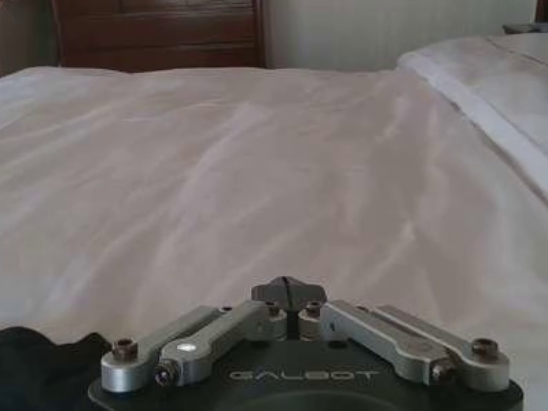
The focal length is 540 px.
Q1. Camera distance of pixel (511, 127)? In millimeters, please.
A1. Around 690 millimeters.

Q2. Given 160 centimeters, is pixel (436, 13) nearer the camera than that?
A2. No.

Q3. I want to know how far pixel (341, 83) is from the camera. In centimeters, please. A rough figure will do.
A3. Around 119 centimeters.

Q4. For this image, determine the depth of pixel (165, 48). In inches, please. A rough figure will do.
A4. Around 111 inches.

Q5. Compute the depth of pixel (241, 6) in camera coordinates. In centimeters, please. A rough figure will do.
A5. Around 270 centimeters.

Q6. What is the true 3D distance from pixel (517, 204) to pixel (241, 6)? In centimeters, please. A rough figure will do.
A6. Around 240 centimeters.

